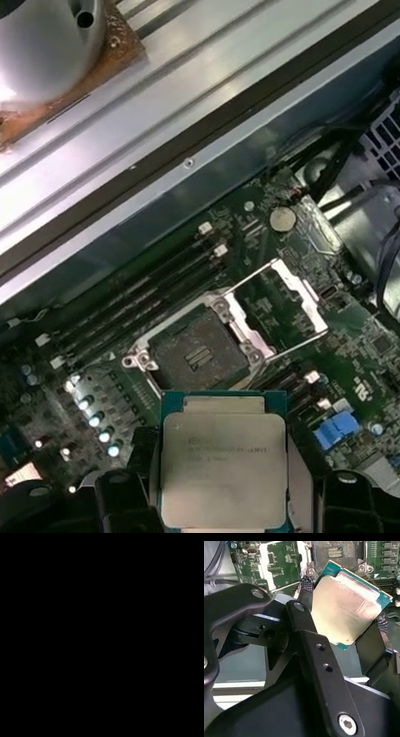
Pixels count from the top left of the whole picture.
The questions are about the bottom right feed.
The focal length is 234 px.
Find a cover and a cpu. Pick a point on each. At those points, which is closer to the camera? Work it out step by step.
Cover: at (266, 563), depth ≈ 27.7 cm
Cpu: at (346, 608), depth ≈ 14.3 cm
Compare the depths: 14.3 < 27.7
Closer to the camera: cpu
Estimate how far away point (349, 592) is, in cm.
13.6
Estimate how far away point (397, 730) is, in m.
0.076
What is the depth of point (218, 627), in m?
0.079
